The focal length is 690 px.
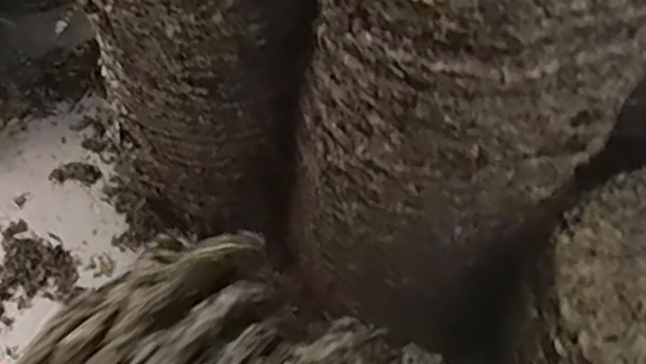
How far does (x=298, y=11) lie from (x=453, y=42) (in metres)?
0.154

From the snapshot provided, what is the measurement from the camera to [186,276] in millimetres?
325

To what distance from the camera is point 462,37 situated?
0.398 m

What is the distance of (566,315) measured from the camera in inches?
18.36

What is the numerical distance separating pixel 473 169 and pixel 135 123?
29.7cm

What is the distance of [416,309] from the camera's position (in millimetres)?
604

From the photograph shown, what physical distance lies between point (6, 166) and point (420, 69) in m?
0.524

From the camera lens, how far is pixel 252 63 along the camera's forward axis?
53.2 cm

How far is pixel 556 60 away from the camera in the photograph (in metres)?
0.407

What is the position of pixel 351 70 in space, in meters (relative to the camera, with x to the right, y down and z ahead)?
(0.015, -0.070, 0.450)

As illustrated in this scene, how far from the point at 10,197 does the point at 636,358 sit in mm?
578

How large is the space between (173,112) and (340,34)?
18.3 cm

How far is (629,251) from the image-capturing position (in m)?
0.497

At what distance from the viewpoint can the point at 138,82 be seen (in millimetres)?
554

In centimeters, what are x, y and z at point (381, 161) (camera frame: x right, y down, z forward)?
(3.5, -1.3, 47.4)

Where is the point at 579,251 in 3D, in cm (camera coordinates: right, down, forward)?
(16.1, 4.6, 49.7)

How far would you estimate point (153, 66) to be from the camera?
53.6cm

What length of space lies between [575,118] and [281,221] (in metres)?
0.300

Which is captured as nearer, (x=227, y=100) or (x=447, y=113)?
(x=447, y=113)
